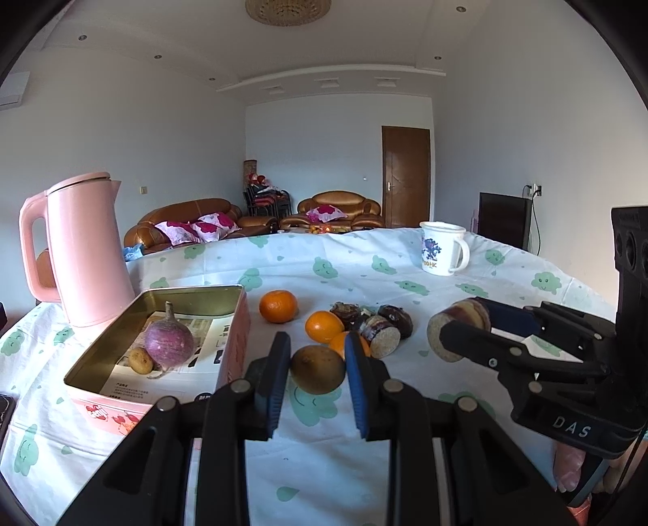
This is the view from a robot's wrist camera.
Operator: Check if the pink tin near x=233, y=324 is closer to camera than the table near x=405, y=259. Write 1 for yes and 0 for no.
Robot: 1
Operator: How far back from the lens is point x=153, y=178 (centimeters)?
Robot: 235.6 centimeters.
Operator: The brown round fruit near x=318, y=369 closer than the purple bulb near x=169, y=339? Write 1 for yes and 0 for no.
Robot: 1
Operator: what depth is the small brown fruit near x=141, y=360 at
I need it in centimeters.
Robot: 18.5 centimeters.
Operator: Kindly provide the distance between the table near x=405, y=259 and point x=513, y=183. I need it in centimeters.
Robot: 209.6 centimeters.
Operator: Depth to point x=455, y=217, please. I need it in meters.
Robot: 3.101 meters.
